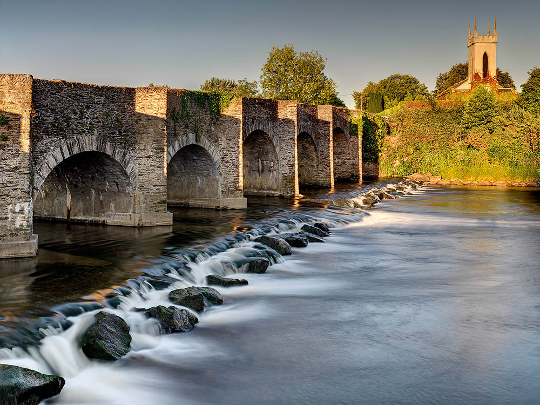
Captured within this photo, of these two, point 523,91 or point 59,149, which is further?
point 523,91

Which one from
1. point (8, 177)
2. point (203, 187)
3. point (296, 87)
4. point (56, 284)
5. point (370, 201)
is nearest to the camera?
point (56, 284)

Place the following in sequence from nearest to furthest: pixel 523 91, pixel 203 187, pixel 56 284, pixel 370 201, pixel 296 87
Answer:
pixel 56 284 < pixel 203 187 < pixel 370 201 < pixel 523 91 < pixel 296 87

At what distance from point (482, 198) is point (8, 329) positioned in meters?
22.5

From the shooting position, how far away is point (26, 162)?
10.0 m

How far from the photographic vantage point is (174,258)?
1007 centimetres

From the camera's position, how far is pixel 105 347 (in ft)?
19.7

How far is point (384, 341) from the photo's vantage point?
22.4ft

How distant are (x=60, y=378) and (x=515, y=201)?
72.4ft

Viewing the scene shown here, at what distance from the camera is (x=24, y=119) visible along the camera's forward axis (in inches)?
392

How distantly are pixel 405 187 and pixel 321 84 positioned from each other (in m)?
15.8

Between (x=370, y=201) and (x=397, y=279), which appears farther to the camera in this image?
(x=370, y=201)

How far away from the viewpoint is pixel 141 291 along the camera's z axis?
26.9ft

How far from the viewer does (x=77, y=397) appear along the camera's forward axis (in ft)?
17.1

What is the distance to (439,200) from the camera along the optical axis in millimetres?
24078

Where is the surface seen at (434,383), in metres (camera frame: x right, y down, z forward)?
(1.71, 1.88, 5.63)

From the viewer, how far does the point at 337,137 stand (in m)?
30.6

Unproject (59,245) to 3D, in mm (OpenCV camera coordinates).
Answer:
(-4398, 898, 11289)

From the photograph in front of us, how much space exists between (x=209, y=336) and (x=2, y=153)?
5.60m

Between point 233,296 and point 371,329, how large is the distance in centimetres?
240

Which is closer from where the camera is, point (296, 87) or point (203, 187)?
point (203, 187)

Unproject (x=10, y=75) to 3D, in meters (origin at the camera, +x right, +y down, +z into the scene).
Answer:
(-4.77, -2.34, 9.93)

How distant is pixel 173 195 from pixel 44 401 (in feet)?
44.2
